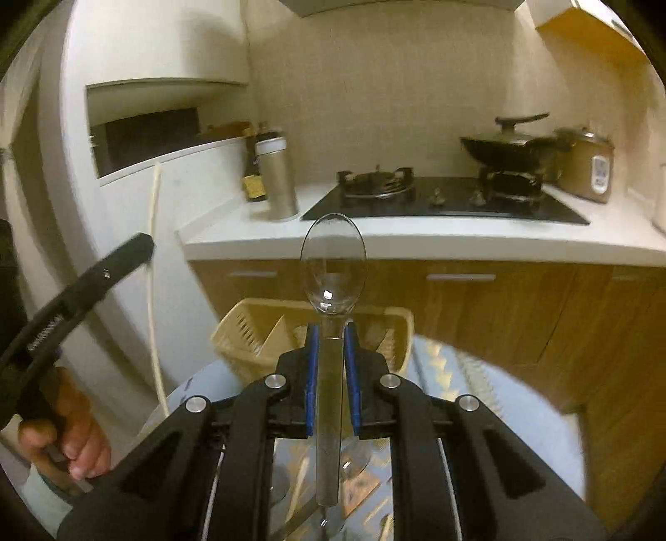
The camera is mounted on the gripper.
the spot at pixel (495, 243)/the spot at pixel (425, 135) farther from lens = the spot at pixel (425, 135)
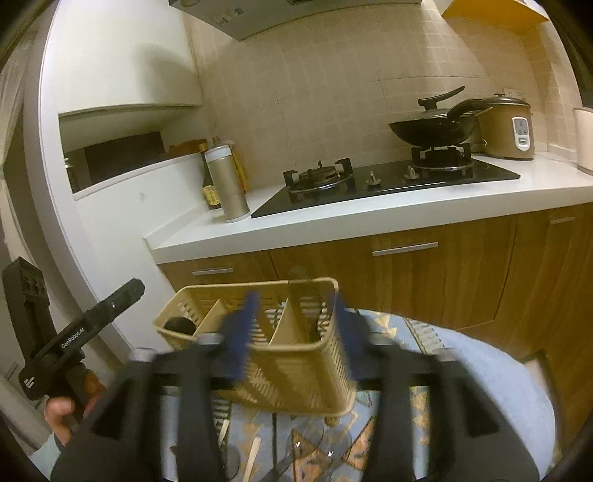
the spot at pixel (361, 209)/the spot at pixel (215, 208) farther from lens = the spot at pixel (215, 208)
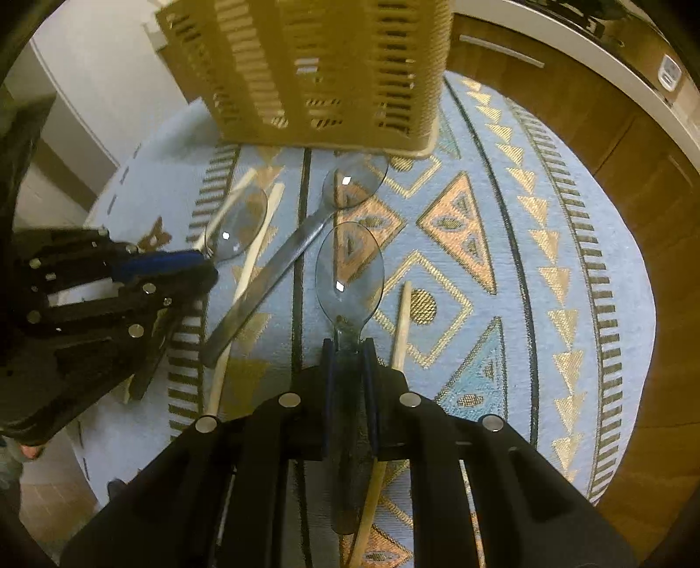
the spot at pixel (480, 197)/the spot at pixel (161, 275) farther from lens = the spot at pixel (480, 197)
